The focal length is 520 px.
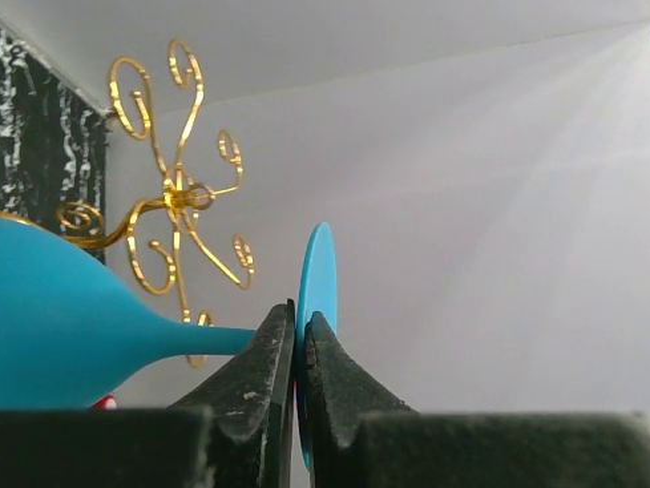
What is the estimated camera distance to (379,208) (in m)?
0.851

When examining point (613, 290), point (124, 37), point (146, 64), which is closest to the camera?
point (613, 290)

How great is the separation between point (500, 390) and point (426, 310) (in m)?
0.151

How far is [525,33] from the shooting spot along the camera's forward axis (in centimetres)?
88.7

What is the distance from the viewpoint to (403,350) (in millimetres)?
773

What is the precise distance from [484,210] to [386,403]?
771 mm

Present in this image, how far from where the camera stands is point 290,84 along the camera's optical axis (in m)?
0.957

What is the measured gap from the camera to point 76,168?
82.2cm

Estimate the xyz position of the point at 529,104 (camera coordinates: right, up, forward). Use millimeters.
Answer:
(333, 227, 862)

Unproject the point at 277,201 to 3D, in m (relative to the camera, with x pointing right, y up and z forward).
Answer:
(-0.082, 0.072, 0.895)

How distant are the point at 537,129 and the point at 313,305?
80.0 centimetres

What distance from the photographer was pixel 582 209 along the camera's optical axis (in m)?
0.785

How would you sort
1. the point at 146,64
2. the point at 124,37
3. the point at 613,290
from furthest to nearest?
the point at 146,64 → the point at 124,37 → the point at 613,290

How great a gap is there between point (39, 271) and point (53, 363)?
2.8cm

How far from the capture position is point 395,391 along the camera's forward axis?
0.759 m

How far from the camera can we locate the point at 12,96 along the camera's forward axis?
0.697 meters

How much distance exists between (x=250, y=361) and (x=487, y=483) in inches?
2.99

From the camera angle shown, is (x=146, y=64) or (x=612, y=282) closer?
(x=612, y=282)

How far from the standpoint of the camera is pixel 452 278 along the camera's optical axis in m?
0.789

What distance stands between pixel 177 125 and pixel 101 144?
14.7 cm

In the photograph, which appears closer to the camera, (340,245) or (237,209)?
(340,245)

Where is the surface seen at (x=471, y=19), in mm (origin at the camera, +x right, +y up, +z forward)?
(234, 359, 847)

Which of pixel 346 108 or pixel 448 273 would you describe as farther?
pixel 346 108
